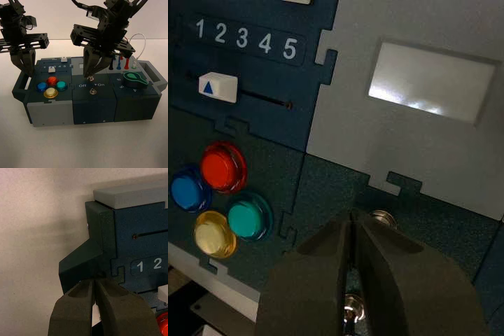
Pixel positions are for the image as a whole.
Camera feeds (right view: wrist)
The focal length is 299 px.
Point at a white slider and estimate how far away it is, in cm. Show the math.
Location: (218, 87)
Opposite edges: (199, 82), (237, 91)
Size in pixels = √((237 - 199)² + (91 - 82)²) = 39 px
Physical size ≈ 2.0 cm
Depth = focal length · physical size / size in pixels = 299 · 2.0 / 39 = 15.3 cm
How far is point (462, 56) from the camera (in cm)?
12.5
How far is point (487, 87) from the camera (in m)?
0.12
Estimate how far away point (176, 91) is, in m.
0.19
